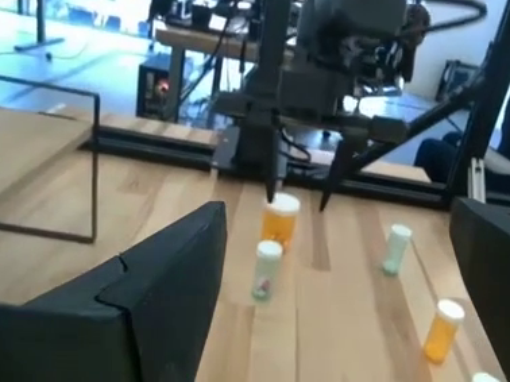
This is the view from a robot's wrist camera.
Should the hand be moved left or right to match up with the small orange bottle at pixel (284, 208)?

Left

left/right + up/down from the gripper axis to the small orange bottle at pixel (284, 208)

Left 0.029 metres, down 0.200 metres

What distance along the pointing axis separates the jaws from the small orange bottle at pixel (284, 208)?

0.377 metres

